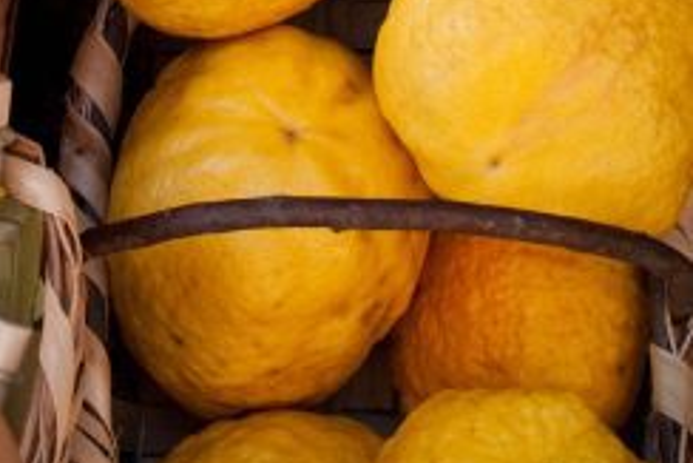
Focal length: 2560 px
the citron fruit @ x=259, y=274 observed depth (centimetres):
103.9
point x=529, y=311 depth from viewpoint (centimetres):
106.9
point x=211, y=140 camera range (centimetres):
107.2
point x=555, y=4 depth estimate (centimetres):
102.2
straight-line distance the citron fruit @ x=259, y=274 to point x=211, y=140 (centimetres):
6.4
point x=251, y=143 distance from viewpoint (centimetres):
106.3
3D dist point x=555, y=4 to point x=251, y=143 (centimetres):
14.1
